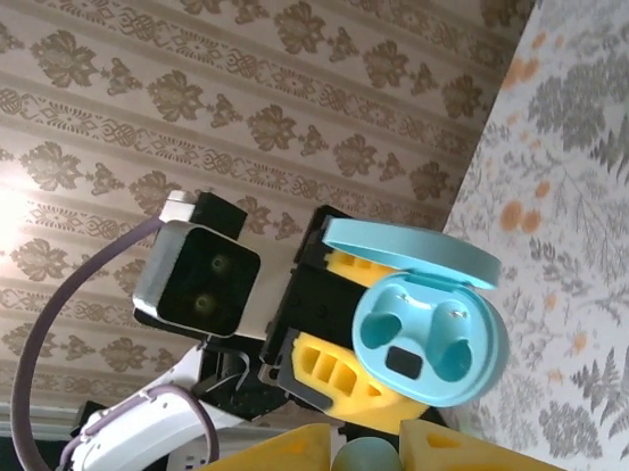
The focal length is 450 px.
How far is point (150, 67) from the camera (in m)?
0.590
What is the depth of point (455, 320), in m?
0.146
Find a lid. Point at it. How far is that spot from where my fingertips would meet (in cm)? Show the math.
Where the fingertips would meet: at (366, 441), depth ≈ 9.3 cm
Lid: at (398, 247), depth ≈ 11.8 cm
Ahead = object depth − fingertip depth = 11.8 − 9.3 = 2.5 cm
Right of the fingertips ≈ 0.9 cm
Down from the fingertips ≈ -4.2 cm
Total distance = √(ahead² + right² + down²) = √(2.5² + 0.9² + (-4.2)²) = 5.0 cm
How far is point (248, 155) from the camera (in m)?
0.666
